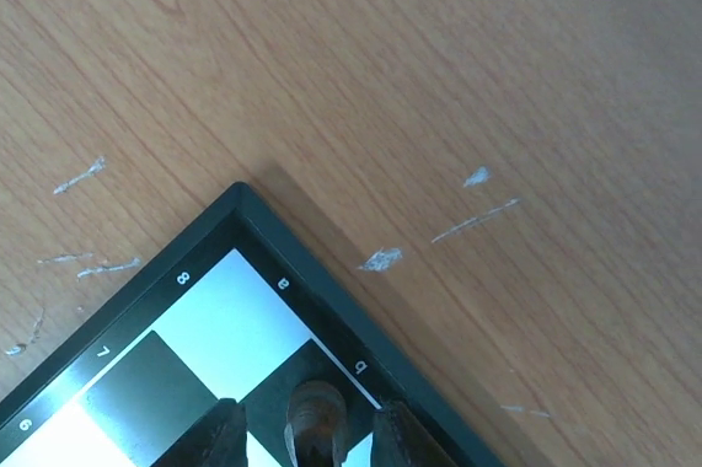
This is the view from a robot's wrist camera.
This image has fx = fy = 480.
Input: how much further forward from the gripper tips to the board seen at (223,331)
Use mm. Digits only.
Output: 41
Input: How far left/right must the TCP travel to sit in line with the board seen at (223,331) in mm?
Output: 26 to the left
